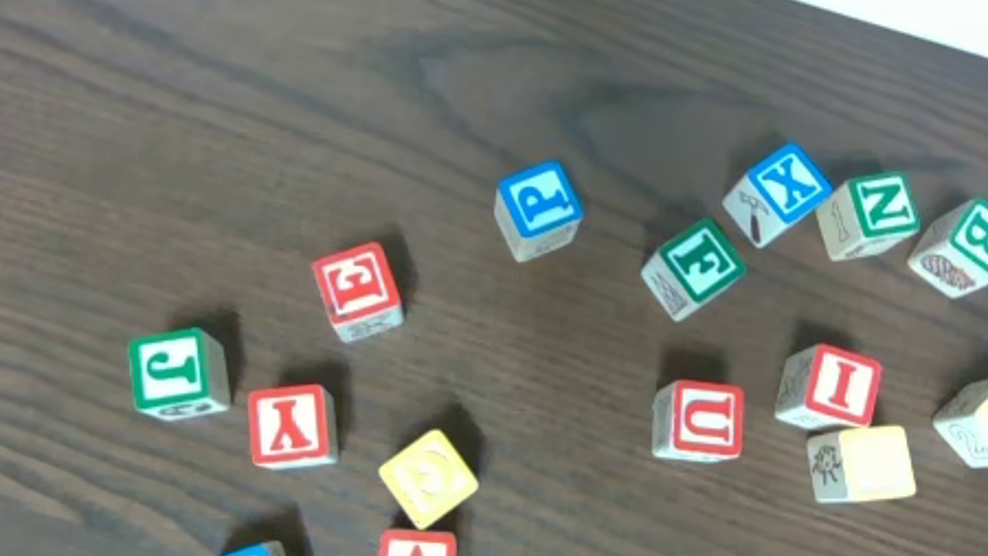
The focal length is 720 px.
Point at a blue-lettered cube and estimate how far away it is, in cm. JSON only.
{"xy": [780, 194], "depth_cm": 31.9}
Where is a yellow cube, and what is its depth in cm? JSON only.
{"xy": [429, 480], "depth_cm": 28.8}
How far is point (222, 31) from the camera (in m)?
0.35
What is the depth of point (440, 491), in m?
0.29
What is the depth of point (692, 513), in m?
0.32
